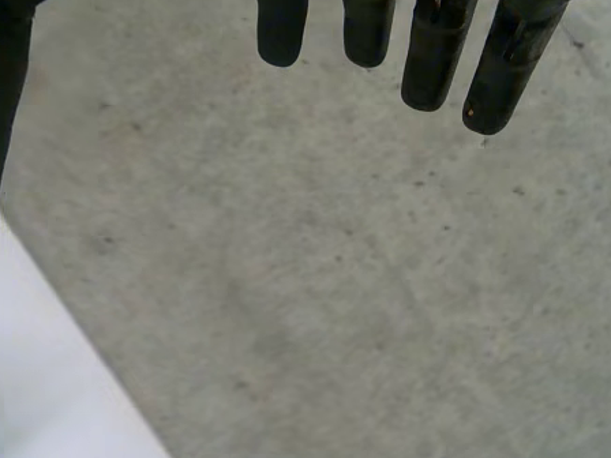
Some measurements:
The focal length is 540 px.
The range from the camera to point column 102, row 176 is 0.53 metres.
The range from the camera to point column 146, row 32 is 0.52 metres.
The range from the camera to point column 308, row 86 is 0.53 metres.
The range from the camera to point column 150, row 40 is 0.53 metres.
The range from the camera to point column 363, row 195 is 0.54 metres.
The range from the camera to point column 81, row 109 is 0.53 metres.
